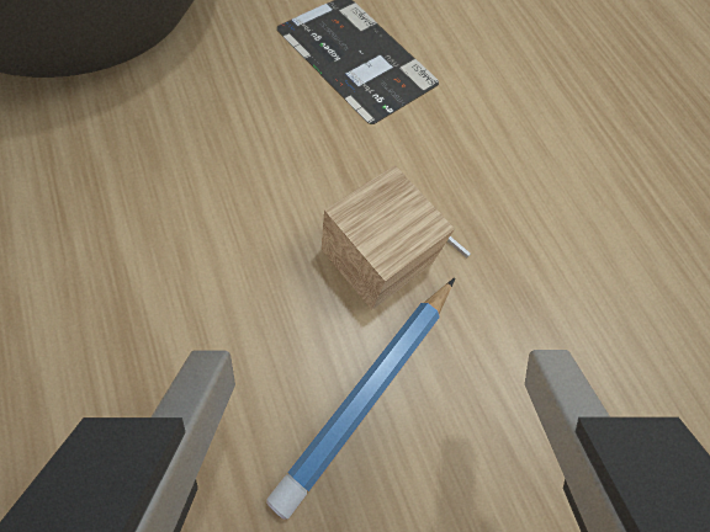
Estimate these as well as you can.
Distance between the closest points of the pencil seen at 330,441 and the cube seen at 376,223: 11 mm
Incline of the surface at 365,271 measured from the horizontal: 90°
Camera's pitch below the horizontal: 67°
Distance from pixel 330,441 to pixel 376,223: 83 mm
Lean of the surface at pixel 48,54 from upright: 23°
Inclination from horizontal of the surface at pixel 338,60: 0°
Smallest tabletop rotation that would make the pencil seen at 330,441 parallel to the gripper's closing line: 52°
